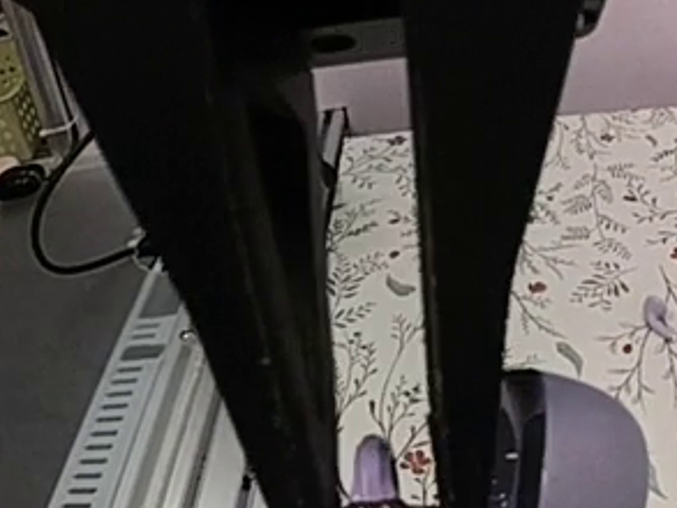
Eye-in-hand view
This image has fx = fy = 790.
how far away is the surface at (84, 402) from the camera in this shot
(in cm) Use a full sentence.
Seen from the camera, the surface at (84, 402) lies at a depth of 47.0 centimetres.
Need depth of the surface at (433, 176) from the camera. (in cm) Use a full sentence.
The surface at (433, 176) lies at roughly 7.8 centimetres from the camera.
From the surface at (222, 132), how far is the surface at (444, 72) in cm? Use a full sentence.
The vector from the surface at (222, 132) to the surface at (444, 72) has a length of 2.4 centimetres.
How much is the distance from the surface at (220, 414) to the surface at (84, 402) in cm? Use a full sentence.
Measured point to point, the surface at (220, 414) and the surface at (84, 402) are 9.5 centimetres apart.
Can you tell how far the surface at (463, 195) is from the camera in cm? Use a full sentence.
The camera sees the surface at (463, 195) at a depth of 7.8 centimetres.
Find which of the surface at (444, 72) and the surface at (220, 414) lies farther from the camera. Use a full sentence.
Out of the surface at (444, 72) and the surface at (220, 414), the one further from the camera is the surface at (220, 414).
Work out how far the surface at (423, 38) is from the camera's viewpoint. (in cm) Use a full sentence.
Seen from the camera, the surface at (423, 38) lies at a depth of 7.3 centimetres.
